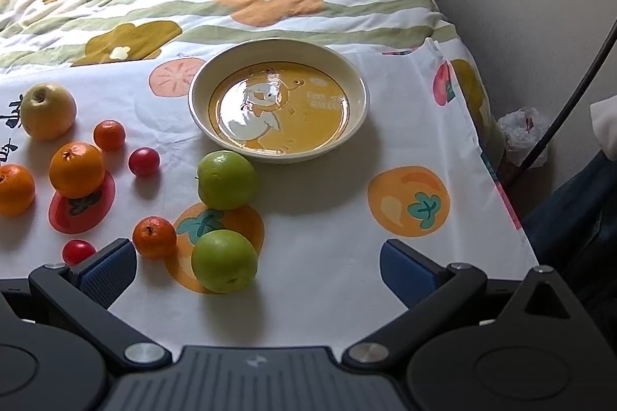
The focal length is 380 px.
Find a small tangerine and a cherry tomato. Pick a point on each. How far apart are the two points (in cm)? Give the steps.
Small tangerine: pixel (154, 237), depth ≈ 31.7 cm
Cherry tomato: pixel (143, 161), depth ≈ 37.9 cm
Offset in the image plane ≈ 7.0 cm
Depth offset = 37.9 - 31.7 = 6.2 cm
Total distance = sqrt(offset in the image plane^2 + depth offset^2) = sqrt(7.0^2 + 6.2^2) = 9.4 cm
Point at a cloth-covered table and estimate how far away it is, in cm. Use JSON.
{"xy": [327, 247], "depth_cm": 33.6}
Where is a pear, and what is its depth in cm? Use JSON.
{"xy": [47, 111], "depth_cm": 40.1}
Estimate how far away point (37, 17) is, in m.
1.009
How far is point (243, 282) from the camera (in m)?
0.294
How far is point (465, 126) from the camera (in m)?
0.359
